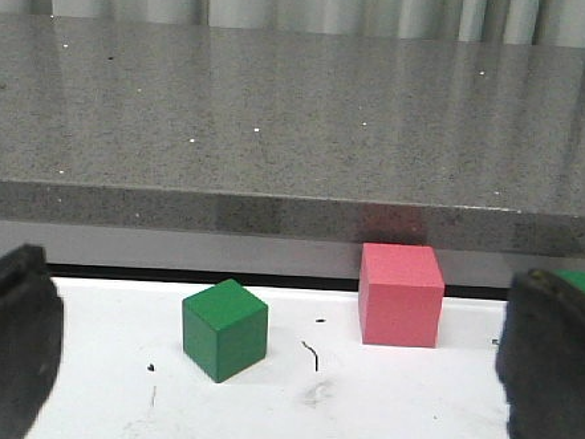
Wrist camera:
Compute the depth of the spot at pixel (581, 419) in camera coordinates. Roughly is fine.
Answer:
9 cm.
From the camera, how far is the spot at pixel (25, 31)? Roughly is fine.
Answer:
Approximately 102 cm.
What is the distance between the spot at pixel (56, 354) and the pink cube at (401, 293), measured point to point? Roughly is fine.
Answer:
Roughly 44 cm in a straight line.
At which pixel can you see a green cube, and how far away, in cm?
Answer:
(224, 328), 48 cm
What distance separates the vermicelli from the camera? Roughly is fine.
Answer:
I can't tell, because I don't see any vermicelli.
